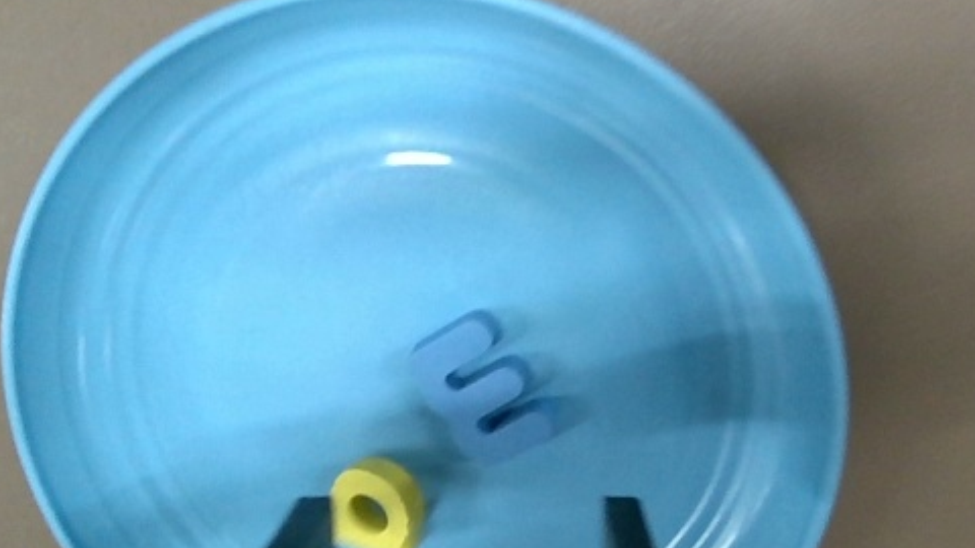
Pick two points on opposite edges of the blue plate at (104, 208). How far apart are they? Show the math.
Physical size ~ 19.2 cm
Edges: (3, 347), (841, 347)
Apparent size = 841 - 3 = 838 px
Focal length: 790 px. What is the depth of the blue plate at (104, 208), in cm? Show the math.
Distance from the camera = focal length * physical size / apparent size = 790 * 19.2 / 838 = 18.1 cm
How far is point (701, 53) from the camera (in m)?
0.177
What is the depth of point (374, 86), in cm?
17.8
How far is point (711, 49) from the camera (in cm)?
17.7
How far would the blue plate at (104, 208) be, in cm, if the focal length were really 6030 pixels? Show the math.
Distance from the camera = focal length * physical size / apparent size = 6030 * 19.2 / 838 = 138.2 cm
